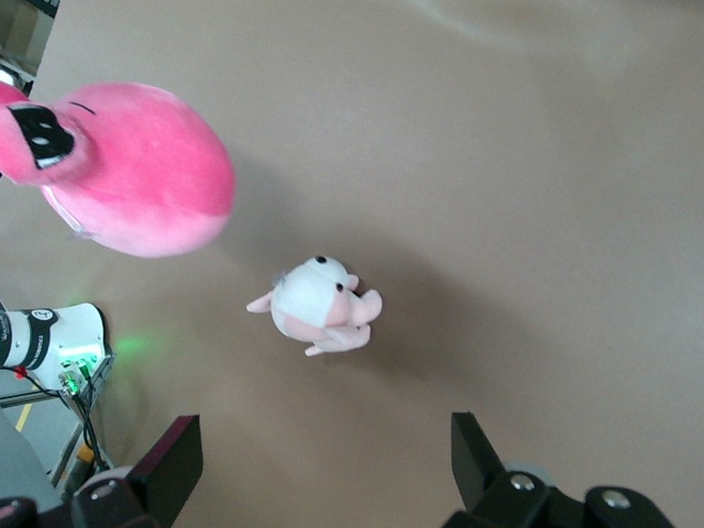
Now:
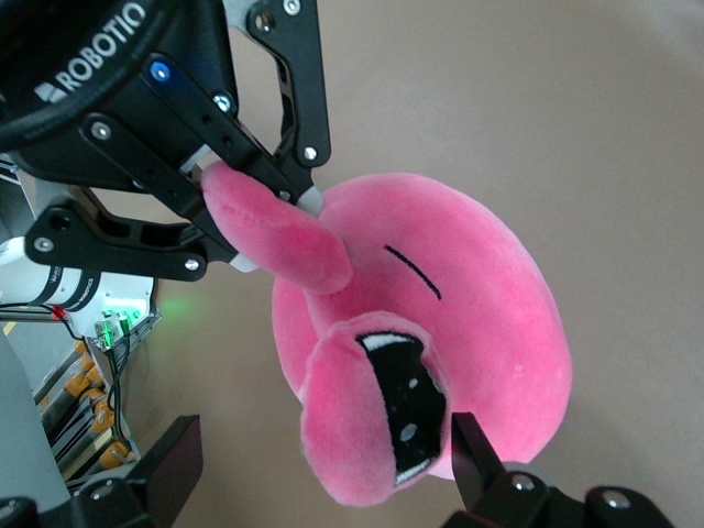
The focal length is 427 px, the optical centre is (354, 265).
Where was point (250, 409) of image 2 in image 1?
[200, 411]
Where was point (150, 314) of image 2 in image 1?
[106, 355]
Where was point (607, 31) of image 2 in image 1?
[390, 15]
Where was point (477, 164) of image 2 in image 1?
[322, 150]
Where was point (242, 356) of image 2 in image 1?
[185, 368]
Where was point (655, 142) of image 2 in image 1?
[442, 93]
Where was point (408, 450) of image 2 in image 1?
moved
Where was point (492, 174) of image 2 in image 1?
[334, 155]
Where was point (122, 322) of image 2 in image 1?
[82, 368]
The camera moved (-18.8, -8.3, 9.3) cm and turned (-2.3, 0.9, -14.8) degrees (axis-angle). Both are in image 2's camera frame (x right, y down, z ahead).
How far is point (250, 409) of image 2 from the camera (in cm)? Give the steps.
Same point in image 1: (200, 411)
Lens distortion: small
Corrected for the turn = (200, 411) rotated by (2.3, -0.9, 14.8) degrees = (164, 349)
Parallax in x = 164 - 250 = -86 px
Pixels from centre = 164 - 354 = -190 px
Depth = (focal length * move right - pixels from centre * move ahead) / parallax = (427 * (-18.8) - (-190) * 9.3) / (-86) = (-8027.6 - (-1767)) / (-86) = -6260.6 / (-86) = 72.8 cm
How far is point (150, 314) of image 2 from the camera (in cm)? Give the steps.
Same point in image 1: (106, 355)
Lens distortion: small
Corrected for the turn = (106, 355) rotated by (2.3, -0.9, 14.8) degrees = (85, 271)
Parallax in x = 85 - 150 = -65 px
Pixels from centre = 85 - 354 = -269 px
Depth = (focal length * move right - pixels from centre * move ahead) / parallax = (427 * (-18.8) - (-269) * 9.3) / (-65) = (-8027.6 - (-2501.7)) / (-65) = -5525.9 / (-65) = 85.0 cm
